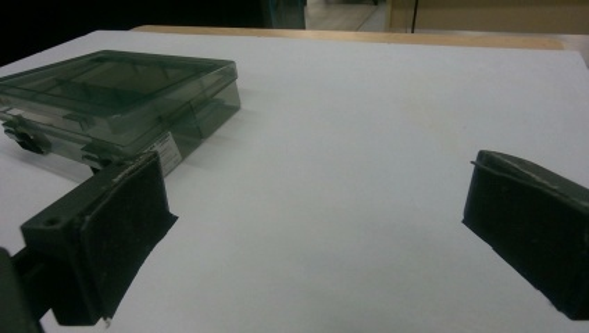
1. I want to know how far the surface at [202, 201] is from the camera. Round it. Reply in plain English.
0.22 meters from the camera.
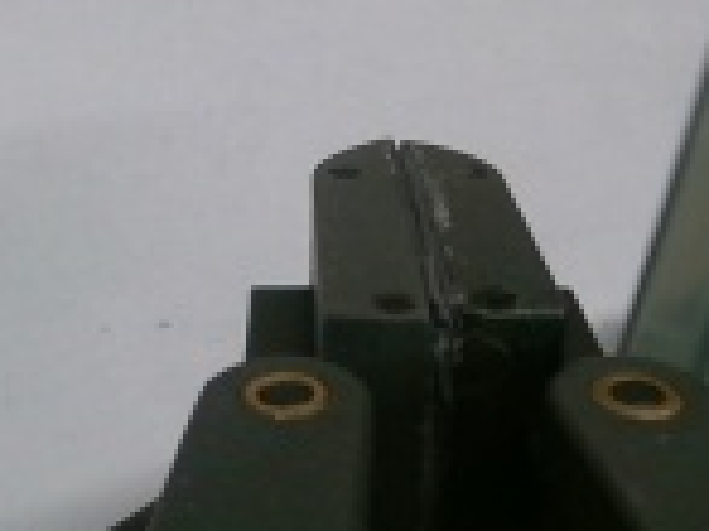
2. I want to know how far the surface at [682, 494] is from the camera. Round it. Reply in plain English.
0.07 meters from the camera.
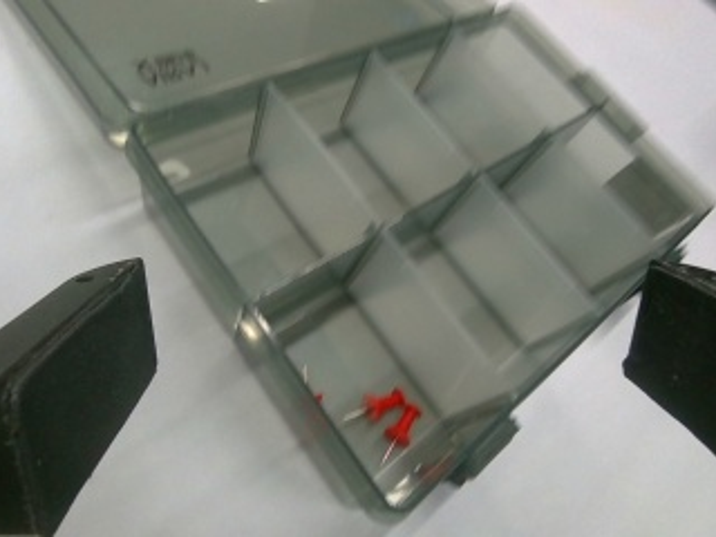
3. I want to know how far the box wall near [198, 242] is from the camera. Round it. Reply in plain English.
0.13 meters from the camera.
